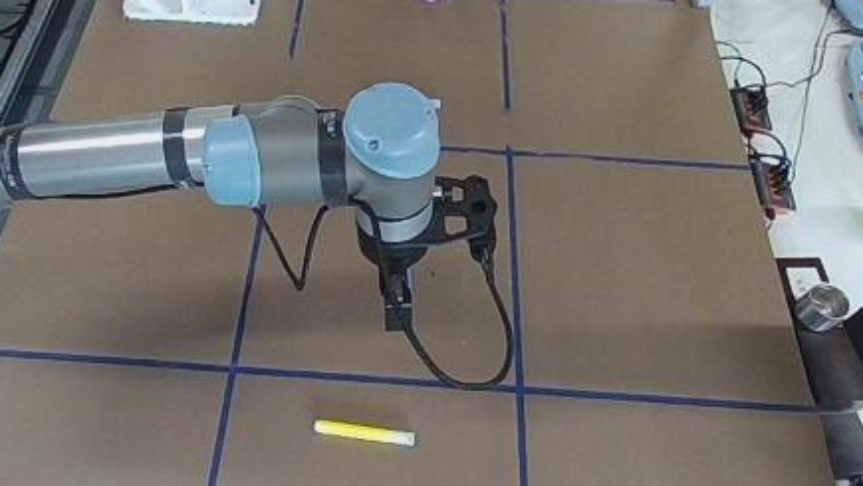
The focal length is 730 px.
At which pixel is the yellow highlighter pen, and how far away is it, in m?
(334, 429), 0.970 m
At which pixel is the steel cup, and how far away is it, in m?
(824, 306), 1.095 m
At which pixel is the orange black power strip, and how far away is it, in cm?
(772, 175), 129.0 cm
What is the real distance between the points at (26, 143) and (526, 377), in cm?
70.1
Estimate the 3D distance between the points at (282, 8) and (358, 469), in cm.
87.1
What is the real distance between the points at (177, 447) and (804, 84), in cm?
133.7
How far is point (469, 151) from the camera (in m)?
1.239
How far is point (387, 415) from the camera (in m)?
0.990
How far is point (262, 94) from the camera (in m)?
1.315
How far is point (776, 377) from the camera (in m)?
1.017
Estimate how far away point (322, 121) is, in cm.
60.1
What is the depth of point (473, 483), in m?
0.939
